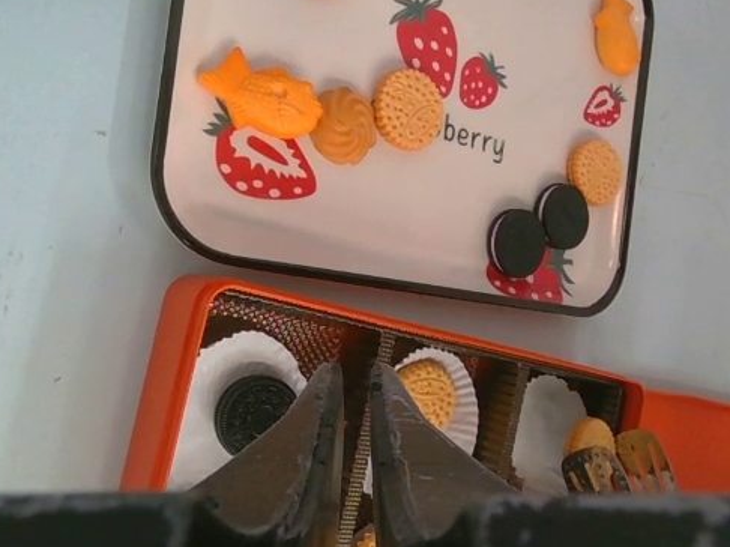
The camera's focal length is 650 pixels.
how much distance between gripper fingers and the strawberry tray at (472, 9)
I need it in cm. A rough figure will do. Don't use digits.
thirty-four centimetres

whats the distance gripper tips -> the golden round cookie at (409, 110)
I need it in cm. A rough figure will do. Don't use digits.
twenty-six centimetres

